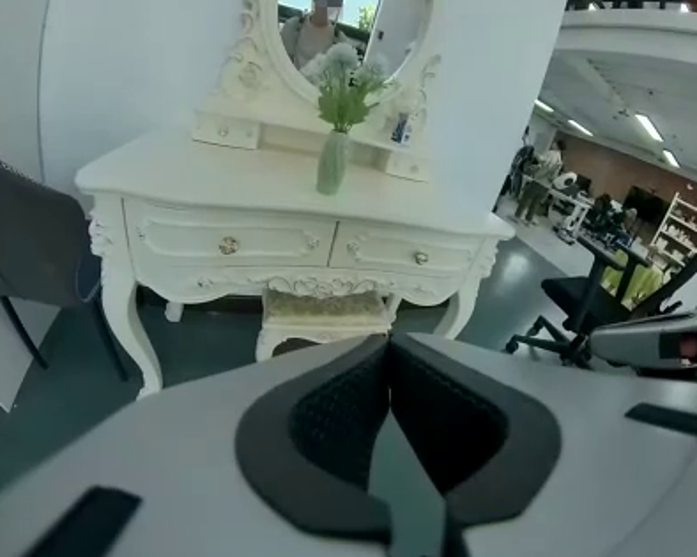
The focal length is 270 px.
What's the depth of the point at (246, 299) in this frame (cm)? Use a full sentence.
The distance from the camera to the point at (246, 299) is 113.4 centimetres.
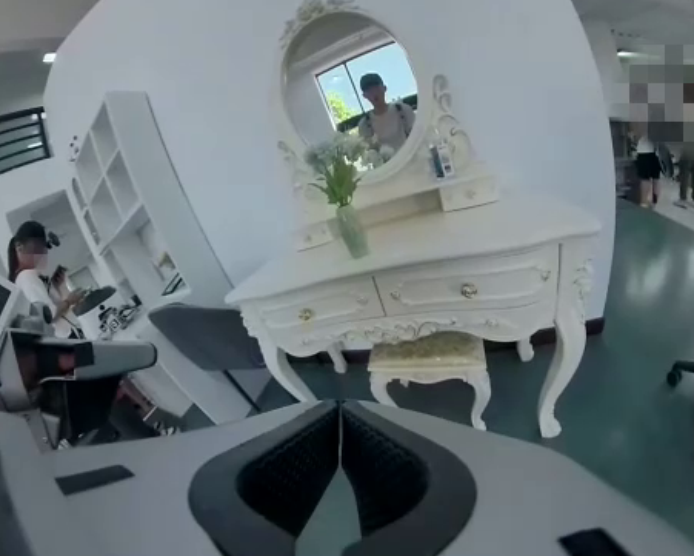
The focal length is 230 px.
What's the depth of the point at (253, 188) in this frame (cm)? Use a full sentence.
The distance from the camera to the point at (253, 188) is 93.1 centimetres.
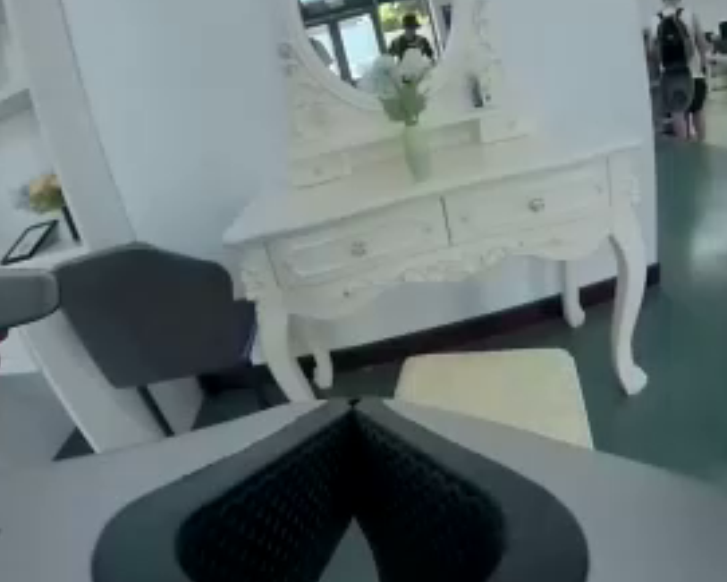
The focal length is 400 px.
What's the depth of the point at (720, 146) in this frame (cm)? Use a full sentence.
The distance from the camera to the point at (720, 146) is 249.9 centimetres.
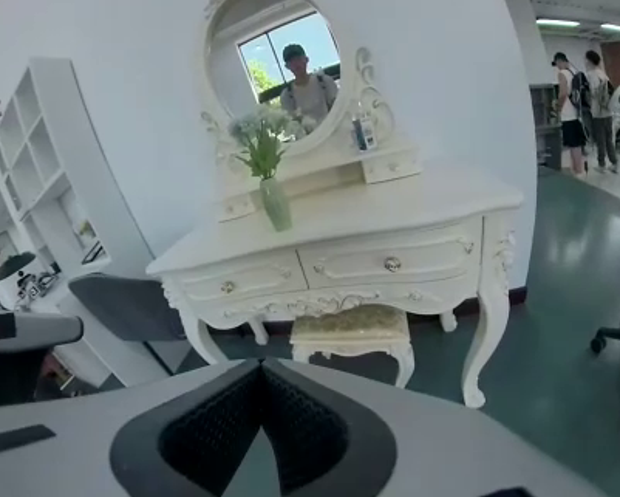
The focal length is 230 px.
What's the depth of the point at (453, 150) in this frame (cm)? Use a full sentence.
The distance from the camera to the point at (453, 150) is 71.9 centimetres.
